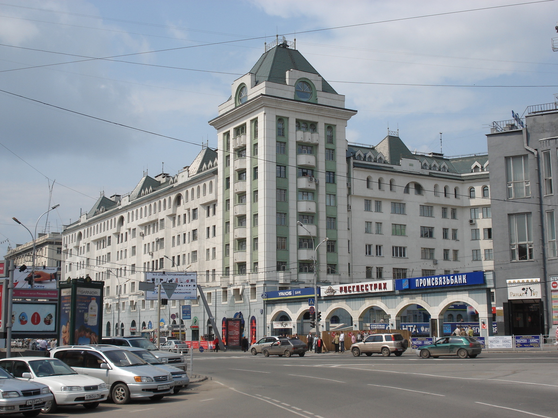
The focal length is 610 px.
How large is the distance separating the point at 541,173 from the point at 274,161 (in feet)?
89.3

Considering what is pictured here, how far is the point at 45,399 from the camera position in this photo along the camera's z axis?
45.9 feet

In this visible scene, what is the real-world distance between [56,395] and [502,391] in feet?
39.3

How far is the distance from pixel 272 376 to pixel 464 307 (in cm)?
5593

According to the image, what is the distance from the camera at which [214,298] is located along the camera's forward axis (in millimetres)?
70188

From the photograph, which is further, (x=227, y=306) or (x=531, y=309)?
(x=227, y=306)

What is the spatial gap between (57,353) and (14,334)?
49.3 ft

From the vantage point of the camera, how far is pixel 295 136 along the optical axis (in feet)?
216

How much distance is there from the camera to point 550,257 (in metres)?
44.3

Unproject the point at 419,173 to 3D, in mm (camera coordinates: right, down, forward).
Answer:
(17667, -4409, 76438)

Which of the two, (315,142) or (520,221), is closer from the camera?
(520,221)

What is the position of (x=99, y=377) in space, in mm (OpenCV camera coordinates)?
(-5113, 4808, 17359)

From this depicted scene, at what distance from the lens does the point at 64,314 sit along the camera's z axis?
25.5 meters

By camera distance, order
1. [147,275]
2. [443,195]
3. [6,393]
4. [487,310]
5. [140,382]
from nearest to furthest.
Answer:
[6,393] < [140,382] < [487,310] < [147,275] < [443,195]

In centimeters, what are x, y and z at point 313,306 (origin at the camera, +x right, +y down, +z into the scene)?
(287, 817, 5103)

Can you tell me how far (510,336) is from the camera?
134 ft

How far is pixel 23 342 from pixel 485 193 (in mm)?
56716

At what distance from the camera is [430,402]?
15031mm

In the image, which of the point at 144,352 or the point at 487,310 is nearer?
the point at 144,352

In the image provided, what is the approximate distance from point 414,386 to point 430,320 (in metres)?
27.5

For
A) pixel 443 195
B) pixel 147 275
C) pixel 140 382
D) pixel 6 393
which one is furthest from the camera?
pixel 443 195

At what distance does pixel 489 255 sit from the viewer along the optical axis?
76312mm

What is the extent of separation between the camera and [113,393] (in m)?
17.1
